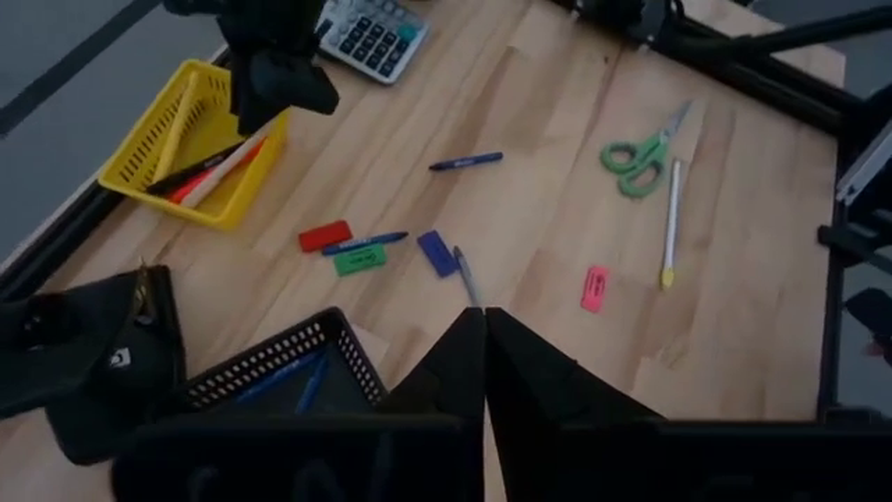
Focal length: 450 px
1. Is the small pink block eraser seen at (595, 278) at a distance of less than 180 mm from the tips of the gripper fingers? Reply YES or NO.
NO.
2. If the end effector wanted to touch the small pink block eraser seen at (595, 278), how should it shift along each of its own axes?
Right 145 mm, then down 132 mm, then forward 347 mm.
